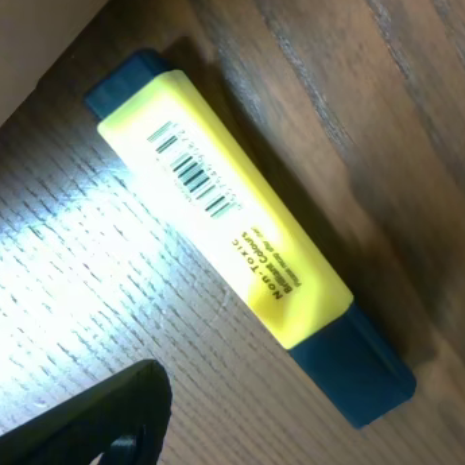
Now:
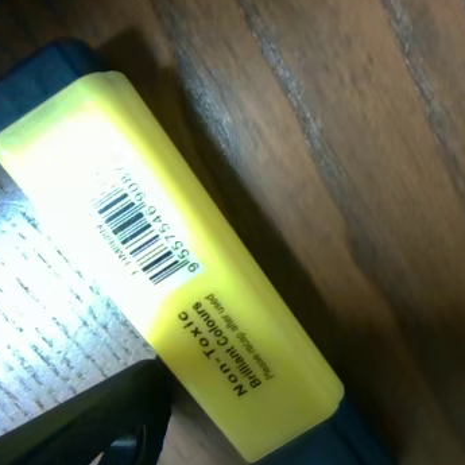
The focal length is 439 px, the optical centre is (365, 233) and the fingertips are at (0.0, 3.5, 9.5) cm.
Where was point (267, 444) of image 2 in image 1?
[299, 334]
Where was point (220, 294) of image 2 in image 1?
[260, 226]
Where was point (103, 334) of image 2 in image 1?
[175, 264]
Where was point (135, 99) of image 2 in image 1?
[192, 88]
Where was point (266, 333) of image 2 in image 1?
[293, 253]
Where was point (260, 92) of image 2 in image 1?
[280, 77]
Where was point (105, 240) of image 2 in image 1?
[179, 190]
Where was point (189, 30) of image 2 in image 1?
[225, 34]
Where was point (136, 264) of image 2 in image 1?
[201, 206]
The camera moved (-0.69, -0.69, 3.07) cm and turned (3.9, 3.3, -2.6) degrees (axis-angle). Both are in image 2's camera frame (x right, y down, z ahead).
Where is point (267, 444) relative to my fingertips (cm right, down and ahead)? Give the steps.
In image 1: (299, 334)
Lens distortion: small
Corrected for the turn = (299, 334) rotated by (-3.9, -3.3, 2.6) degrees = (266, 363)
Disparity in y = 363 - 444 = -81 px
Pixels from centre = 363 - 233 = 130 px
Depth = (focal length * move down - pixels from centre * move ahead) / disparity = (439 * (-0.69) - 130 * 3.07) / (-81) = (-302.91 - 399.1) / (-81) = -702.01 / (-81) = 8.7 cm
Right of the camera = (x - centre x) * depth / focal length = (267 - 365) * 8.7 / 439 = -1.9 cm
Down from the camera = (y - centre y) * depth / focal length = (444 - 233) * 8.7 / 439 = 4.2 cm
Offset = (right, down, depth) - fingertips = (-1.9, 4.2, 8.7) - (0.0, 3.5, 9.5) = (-1.9, 0.7, -0.8) cm
If I closed now, would that point be between the fingertips? yes
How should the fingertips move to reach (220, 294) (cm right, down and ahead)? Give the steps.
In image 1: (260, 226)
Lens distortion: small
Corrected for the turn = (260, 226) rotated by (-3.9, -3.3, 2.6) degrees = (233, 251)
Disparity in y = 251 - 294 = -43 px
Pixels from centre = 251 - 233 = 18 px
Depth = (focal length * move down - pixels from centre * move ahead) / disparity = (439 * (-0.69) - 18 * 3.07) / (-43) = (-302.91 - 55.26) / (-43) = -358.17 / (-43) = 8.3 cm
Right of the camera = (x - centre x) * depth / focal length = (220 - 365) * 8.3 / 439 = -2.7 cm
Down from the camera = (y - centre y) * depth / focal length = (294 - 233) * 8.3 / 439 = 1.2 cm
Offset = (right, down, depth) - fingertips = (-2.7, 1.2, 8.3) - (0.0, 3.5, 9.5) = (-2.7, -2.3, -1.2) cm
If I closed now, would that point be between the fingertips? no
